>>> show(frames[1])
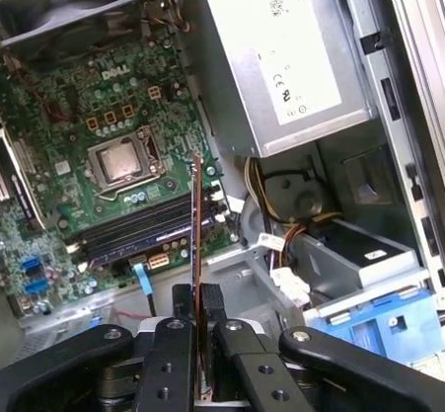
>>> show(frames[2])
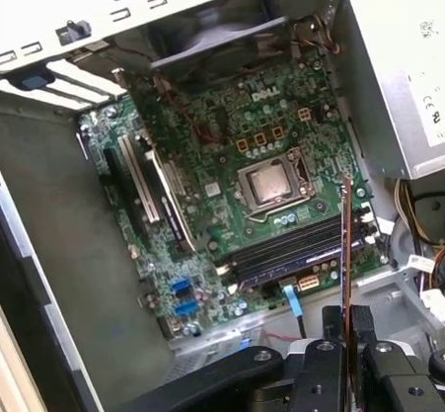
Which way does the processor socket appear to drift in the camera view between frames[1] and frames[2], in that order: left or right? Right.
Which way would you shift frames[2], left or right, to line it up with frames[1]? Left.
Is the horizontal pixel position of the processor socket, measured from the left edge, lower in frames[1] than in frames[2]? Yes.
